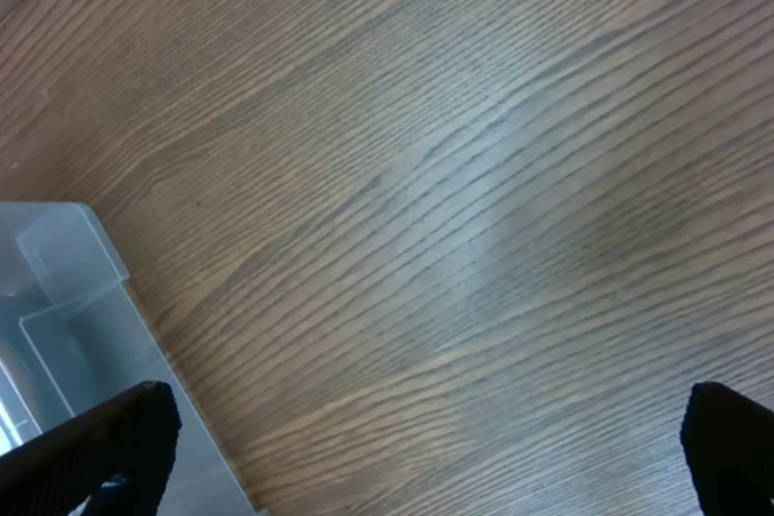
Operator: What's the along-axis gap between the gripper tips and the container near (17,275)? A rough figure will do.
Robot: 10 inches.
Operator: Align with the container: left or right?
Robot: Left.
